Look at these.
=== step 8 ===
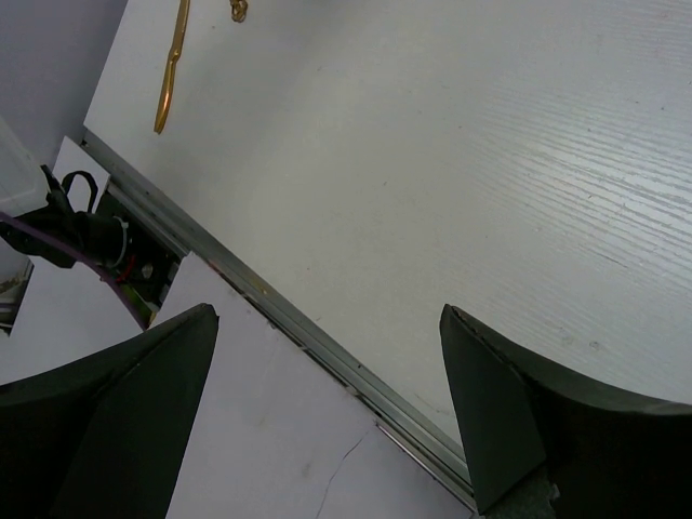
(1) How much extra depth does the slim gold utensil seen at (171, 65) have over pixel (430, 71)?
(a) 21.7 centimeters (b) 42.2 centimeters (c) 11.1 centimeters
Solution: a
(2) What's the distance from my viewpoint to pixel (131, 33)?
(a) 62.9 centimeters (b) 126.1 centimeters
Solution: a
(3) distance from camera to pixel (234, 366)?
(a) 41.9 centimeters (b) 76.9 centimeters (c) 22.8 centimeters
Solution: a
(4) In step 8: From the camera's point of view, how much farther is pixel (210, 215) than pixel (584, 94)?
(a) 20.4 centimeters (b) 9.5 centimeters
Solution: a
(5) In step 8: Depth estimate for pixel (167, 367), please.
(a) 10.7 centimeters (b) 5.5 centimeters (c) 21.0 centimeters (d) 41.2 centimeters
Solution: a
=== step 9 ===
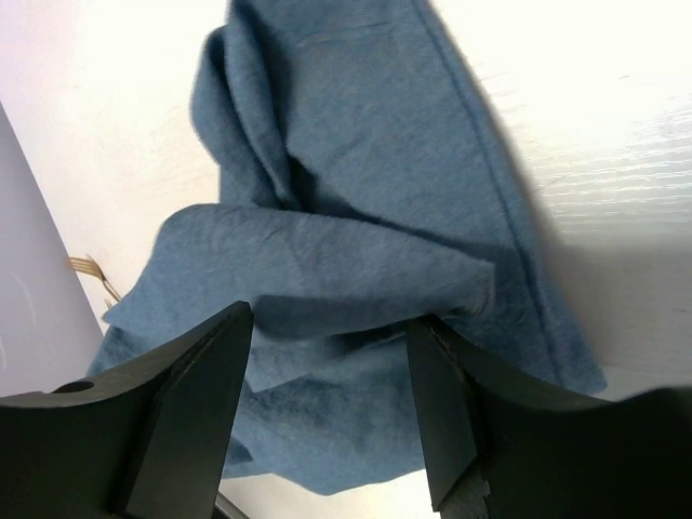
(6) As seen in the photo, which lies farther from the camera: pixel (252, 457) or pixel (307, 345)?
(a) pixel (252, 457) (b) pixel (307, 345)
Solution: a
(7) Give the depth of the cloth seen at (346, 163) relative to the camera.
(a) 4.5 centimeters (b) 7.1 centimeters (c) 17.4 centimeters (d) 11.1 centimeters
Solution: c
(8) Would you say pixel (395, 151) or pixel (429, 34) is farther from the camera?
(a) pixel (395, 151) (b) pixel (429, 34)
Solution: a
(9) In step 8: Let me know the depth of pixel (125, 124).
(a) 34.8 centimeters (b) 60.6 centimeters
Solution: b
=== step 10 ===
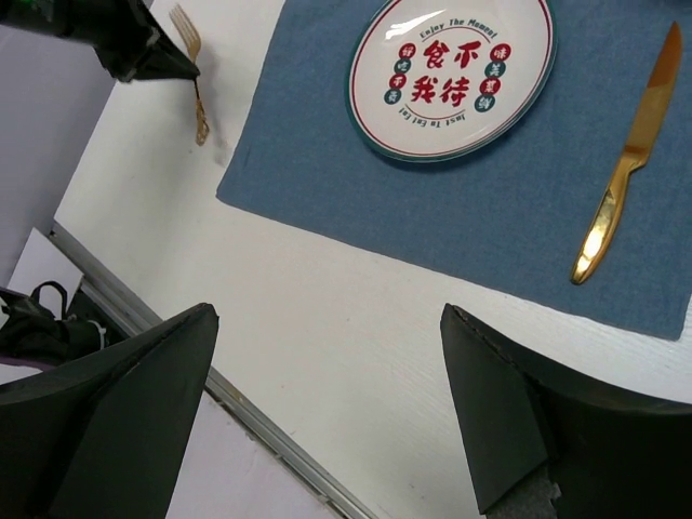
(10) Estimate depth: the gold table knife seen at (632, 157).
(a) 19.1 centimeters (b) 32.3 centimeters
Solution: b
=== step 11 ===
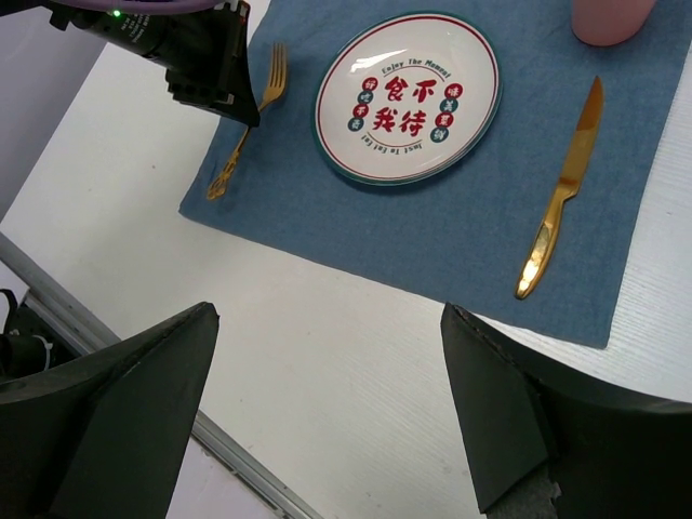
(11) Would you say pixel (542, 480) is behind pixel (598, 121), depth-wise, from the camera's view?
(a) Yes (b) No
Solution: b
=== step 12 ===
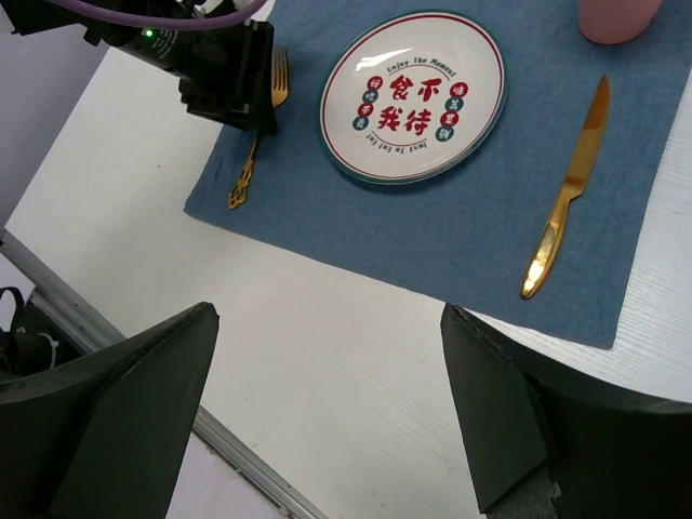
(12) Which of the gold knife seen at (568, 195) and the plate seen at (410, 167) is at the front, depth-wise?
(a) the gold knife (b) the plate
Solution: a
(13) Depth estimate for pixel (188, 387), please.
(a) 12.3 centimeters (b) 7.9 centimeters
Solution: a
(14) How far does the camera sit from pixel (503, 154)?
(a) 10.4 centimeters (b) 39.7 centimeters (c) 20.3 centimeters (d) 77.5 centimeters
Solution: b
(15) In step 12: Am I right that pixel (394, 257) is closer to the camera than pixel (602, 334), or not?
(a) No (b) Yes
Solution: a
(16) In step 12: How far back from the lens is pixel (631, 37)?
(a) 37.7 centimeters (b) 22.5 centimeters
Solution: a
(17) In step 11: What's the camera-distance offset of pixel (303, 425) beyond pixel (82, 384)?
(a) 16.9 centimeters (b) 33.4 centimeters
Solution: b
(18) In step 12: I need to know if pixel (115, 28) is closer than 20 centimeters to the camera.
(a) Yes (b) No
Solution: b
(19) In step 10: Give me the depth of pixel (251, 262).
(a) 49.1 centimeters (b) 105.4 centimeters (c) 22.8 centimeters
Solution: a
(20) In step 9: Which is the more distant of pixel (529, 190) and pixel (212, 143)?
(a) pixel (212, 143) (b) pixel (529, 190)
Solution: a
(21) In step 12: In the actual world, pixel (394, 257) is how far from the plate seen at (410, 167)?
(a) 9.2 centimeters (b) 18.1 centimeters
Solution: a
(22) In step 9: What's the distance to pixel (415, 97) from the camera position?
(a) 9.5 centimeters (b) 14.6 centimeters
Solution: b
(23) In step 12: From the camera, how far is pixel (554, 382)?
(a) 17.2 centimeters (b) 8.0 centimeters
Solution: b
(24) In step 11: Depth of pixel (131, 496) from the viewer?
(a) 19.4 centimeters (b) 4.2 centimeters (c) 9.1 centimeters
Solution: c
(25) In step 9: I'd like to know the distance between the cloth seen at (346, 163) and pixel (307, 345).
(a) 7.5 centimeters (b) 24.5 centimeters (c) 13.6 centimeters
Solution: a
